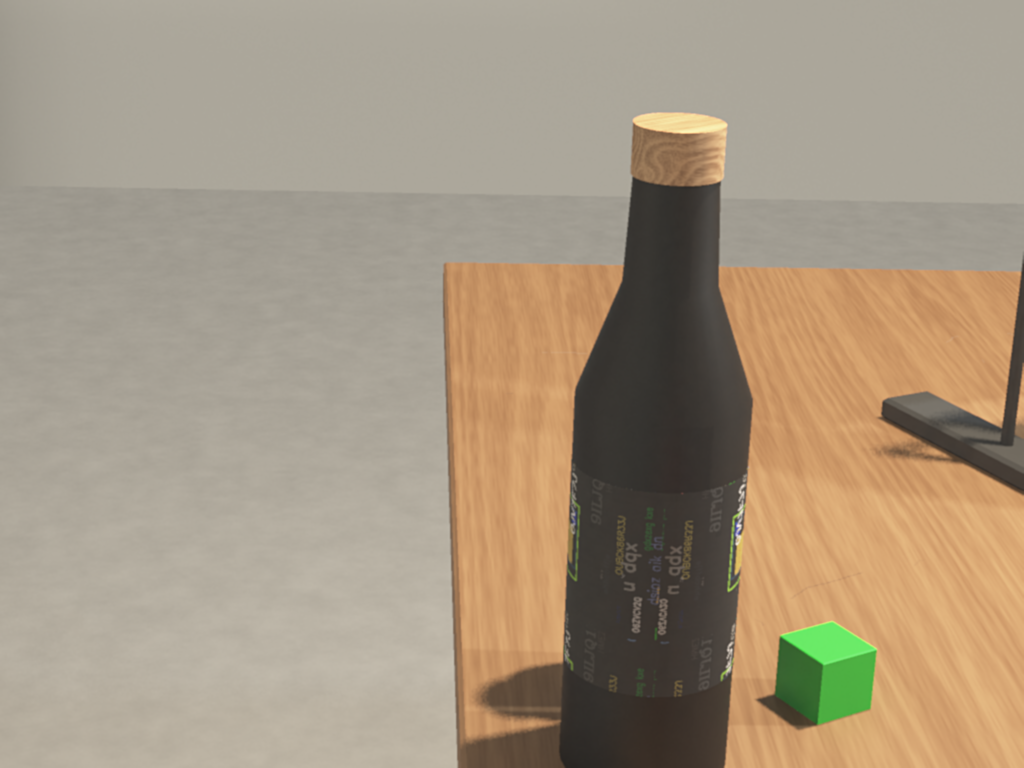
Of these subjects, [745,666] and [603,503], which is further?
[745,666]

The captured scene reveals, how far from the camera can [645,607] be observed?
64.6cm

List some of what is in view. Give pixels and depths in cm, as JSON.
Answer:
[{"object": "bottle", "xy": [658, 479], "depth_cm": 63.0}]

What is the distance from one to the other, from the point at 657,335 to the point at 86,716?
2.042 metres

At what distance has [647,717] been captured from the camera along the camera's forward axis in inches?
25.97

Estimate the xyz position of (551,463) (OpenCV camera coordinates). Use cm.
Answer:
(2.0, 3.9, 95.7)

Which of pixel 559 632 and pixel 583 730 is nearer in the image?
pixel 583 730

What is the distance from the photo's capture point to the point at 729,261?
4618 millimetres

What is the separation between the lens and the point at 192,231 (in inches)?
186.11

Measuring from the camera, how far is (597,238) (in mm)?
4776

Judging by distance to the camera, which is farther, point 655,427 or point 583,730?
point 583,730

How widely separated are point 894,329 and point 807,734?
1.648 feet

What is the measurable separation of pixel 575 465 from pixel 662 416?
4.3 cm

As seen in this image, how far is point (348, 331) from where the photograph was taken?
4040 mm

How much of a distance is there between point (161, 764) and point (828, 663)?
6.004 ft

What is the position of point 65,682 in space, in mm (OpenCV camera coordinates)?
(-601, 402, 2607)

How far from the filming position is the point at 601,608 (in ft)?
2.142

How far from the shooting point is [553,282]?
1.246m
